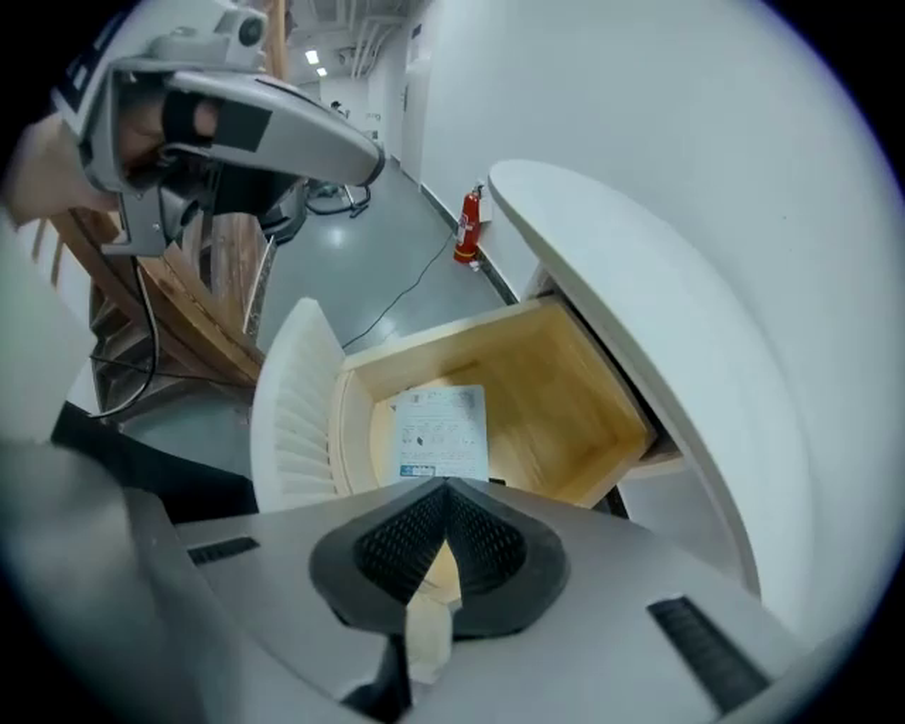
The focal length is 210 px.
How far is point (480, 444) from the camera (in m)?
0.276
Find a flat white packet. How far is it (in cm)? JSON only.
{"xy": [441, 433], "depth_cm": 28.0}
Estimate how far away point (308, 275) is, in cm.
115.8
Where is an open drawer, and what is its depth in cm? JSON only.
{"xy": [586, 402], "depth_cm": 27.4}
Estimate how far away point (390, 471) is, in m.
0.249
